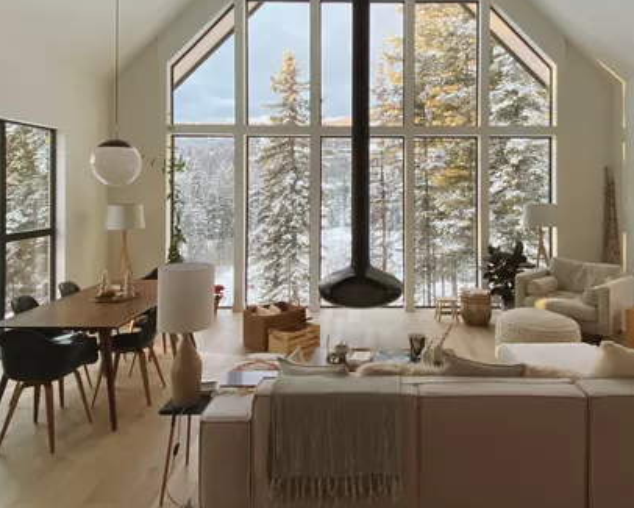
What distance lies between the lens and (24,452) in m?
3.74

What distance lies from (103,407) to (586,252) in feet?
19.8

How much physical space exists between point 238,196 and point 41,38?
2888 mm

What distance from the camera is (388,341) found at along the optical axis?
6.12 meters

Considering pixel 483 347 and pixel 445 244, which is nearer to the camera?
pixel 483 347

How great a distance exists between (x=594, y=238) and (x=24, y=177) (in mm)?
6856

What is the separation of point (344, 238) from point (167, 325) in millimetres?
4739

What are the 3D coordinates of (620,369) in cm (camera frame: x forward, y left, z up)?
(281, -156, -59)

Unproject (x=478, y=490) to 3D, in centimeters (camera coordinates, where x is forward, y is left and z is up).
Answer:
(269, -77, -110)

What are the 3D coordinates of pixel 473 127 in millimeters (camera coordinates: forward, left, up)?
(7287, -2107, 1696)

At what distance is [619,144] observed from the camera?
704cm

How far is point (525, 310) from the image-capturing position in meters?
5.41

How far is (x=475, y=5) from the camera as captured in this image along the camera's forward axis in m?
7.21

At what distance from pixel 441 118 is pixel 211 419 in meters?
5.71

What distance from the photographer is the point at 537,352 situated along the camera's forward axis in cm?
417

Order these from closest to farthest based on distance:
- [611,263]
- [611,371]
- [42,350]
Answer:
[611,371] → [42,350] → [611,263]

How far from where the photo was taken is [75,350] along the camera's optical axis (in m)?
3.89

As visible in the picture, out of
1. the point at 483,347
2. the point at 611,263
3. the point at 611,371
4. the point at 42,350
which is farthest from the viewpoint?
the point at 611,263

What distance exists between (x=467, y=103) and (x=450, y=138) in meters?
0.53

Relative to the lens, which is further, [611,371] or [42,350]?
[42,350]

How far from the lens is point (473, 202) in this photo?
24.6 ft

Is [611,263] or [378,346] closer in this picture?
[378,346]

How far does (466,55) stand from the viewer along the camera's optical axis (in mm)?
7293
